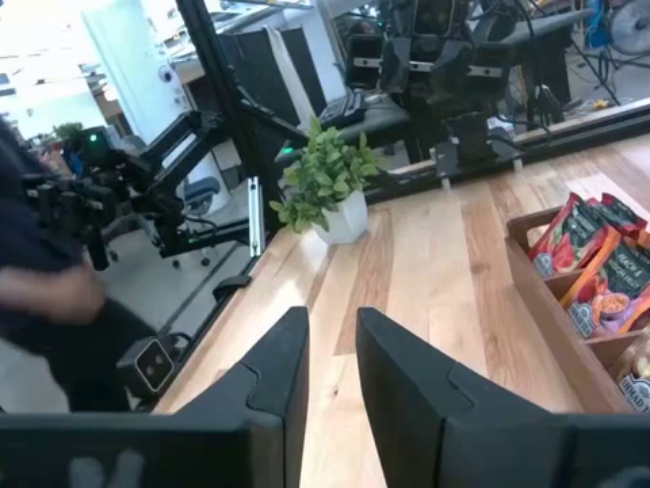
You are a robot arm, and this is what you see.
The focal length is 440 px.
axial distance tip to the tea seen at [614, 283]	16.1 cm.
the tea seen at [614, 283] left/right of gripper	Right.
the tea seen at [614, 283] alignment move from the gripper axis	Right 19.8 cm, down 6.6 cm.
